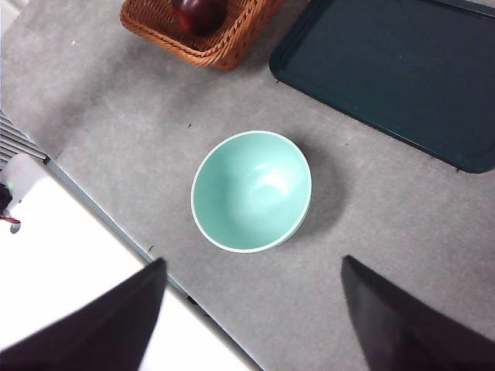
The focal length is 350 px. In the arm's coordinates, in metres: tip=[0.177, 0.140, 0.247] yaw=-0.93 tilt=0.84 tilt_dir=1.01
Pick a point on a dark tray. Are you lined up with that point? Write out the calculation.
Dark tray: pixel (406, 66)
Going straight down, the gripper lands at: (344, 307)
Gap right in the image ≈ 0.085 m
Gap up in the image ≈ 0.236 m
Image right, in the arm's axes = (cos(yaw), sin(yaw)) = (cos(-0.93), sin(-0.93)) = (0.598, -0.802)
Image up, in the arm's axes = (-sin(yaw), cos(yaw)) = (0.802, 0.598)
Move = gap right * image right + gap up * image up = 0.085 * (0.598, -0.802) + 0.236 * (0.802, 0.598) = (0.240, 0.073) m
Goal = tip + move = (0.177, 0.140) + (0.240, 0.073) = (0.417, 0.213) m
Distance to move = sqrt(0.240^2 + 0.073^2) = 0.251 m
Lined up (within 0.02 m)? 0.251 >= 0.02, so no
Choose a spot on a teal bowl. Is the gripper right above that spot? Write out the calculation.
Teal bowl: pixel (251, 189)
Going straight down, the gripper lands at: (344, 307)
Gap right in the image ≈ -0.085 m
Gap up in the image ≈ 0.118 m
Image right, in the arm's axes = (cos(yaw), sin(yaw)) = (cos(-0.93), sin(-0.93)) = (0.598, -0.802)
Image up, in the arm's axes = (-sin(yaw), cos(yaw)) = (0.802, 0.598)
Move = gap right * image right + gap up * image up = -0.085 * (0.598, -0.802) + 0.118 * (0.802, 0.598) = (0.044, 0.139) m
Goal = tip + move = (0.177, 0.140) + (0.044, 0.139) = (0.221, 0.279) m
Distance to move = sqrt(0.044^2 + 0.139^2) = 0.146 m
Lined up (within 0.02 m)? 0.146 >= 0.02, so no
